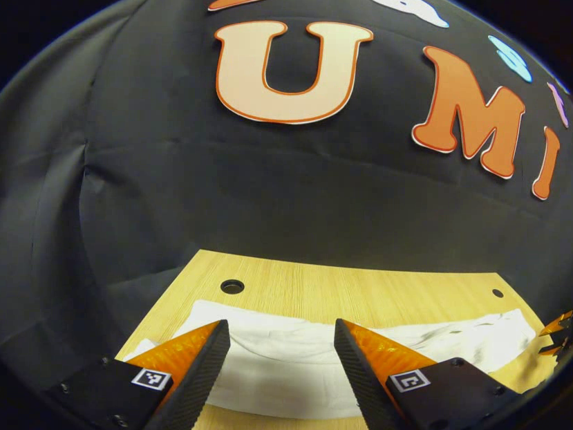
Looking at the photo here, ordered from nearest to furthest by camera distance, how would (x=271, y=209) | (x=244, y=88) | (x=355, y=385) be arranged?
(x=355, y=385) < (x=244, y=88) < (x=271, y=209)

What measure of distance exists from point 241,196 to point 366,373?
1.524 feet

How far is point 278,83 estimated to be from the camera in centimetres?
37.1

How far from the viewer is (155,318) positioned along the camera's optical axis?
337 millimetres

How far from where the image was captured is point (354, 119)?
15.66 inches

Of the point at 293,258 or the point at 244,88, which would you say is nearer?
the point at 244,88

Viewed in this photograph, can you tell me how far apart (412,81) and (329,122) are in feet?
0.75

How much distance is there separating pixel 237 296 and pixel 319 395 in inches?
11.83

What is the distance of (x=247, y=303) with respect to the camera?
434 millimetres

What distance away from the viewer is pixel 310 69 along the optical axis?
351 mm

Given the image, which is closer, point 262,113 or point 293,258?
point 262,113

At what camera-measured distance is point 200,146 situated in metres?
0.45

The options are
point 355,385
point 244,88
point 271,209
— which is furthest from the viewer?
point 271,209

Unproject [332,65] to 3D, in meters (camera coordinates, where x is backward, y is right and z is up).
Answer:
(-0.340, 0.091, 0.343)

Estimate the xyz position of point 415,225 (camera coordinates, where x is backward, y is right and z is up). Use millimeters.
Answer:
(-486, 321, -25)

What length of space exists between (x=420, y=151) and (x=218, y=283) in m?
0.58

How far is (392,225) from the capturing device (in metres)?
0.49

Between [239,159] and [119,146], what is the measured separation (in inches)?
12.46

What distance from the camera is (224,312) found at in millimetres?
389

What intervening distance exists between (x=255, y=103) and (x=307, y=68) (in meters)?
0.14

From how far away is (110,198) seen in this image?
1.453 feet

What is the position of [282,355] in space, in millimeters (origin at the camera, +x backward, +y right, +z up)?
(-301, -6, -266)

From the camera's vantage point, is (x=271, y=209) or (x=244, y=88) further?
(x=271, y=209)
